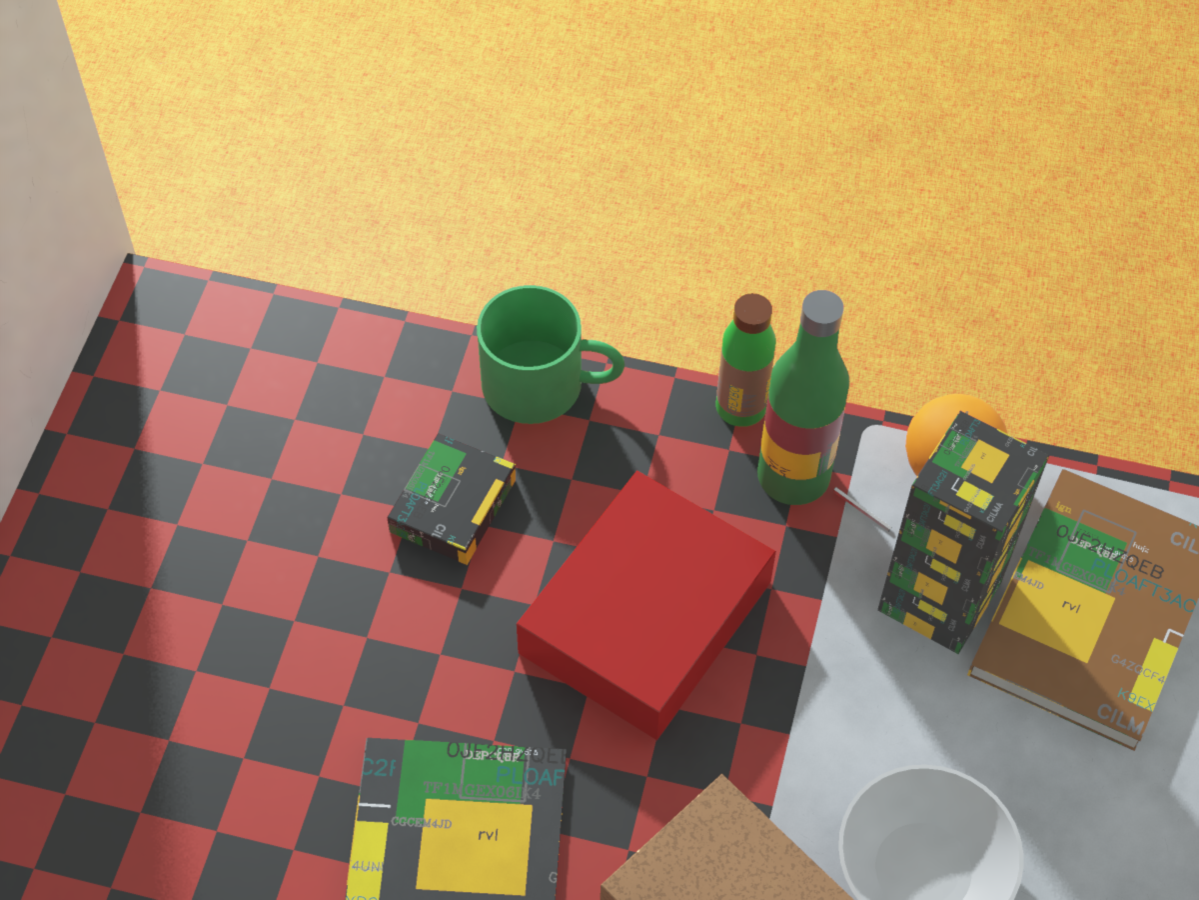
Tell me: the box at [452, 498] or the surface at [1113, 451], which is nearer the camera?
Answer: box at [452, 498]
please estimate depth for the book at [1094, 610]
Report lengths in meters. Roughly is fine. Leave out the unit.
Answer: 1.5
the surface at [779, 343] further from lens than the surface at [257, 354]
Reply YES or NO.
Answer: YES
I need to know: is the surface at [883, 51] nearer the camera than the surface at [498, 873] is? Reply YES or NO.
Answer: NO
